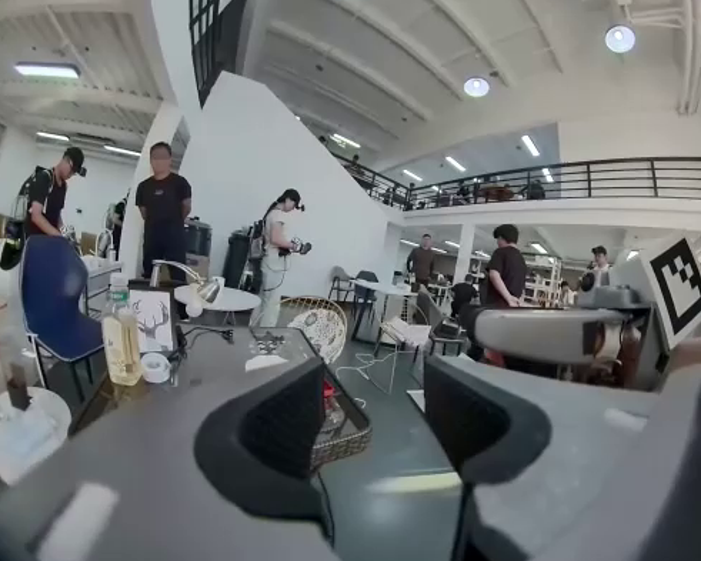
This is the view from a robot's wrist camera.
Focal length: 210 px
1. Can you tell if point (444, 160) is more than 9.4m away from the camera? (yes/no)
no
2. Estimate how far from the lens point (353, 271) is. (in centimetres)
408.4cm
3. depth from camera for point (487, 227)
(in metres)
4.066m
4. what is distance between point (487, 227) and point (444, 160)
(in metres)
2.618m
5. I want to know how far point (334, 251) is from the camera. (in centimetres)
382.2cm
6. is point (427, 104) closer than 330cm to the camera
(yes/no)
no
